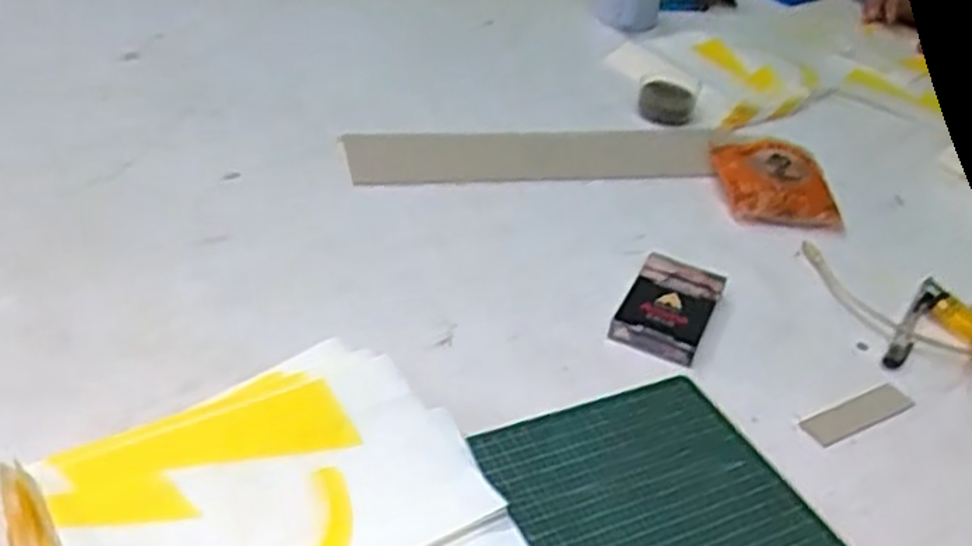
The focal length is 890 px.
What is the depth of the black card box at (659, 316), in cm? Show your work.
Opposite edges: (683, 262), (648, 353)
Actual span ≈ 7.0 cm
Apparent span = √((683 - 648)² + (353 - 262)²) = 97 px
Distance = focal length · actual span / apparent span = 890 · 7.0 / 97 = 64.2 cm
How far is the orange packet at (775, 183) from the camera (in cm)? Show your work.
Opposite edges: (711, 147), (842, 227)
Actual span ≈ 13.6 cm
Apparent span = √((842 - 711)² + (227 - 147)²) = 153 px
Distance = focal length · actual span / apparent span = 890 · 13.6 / 153 = 79.1 cm
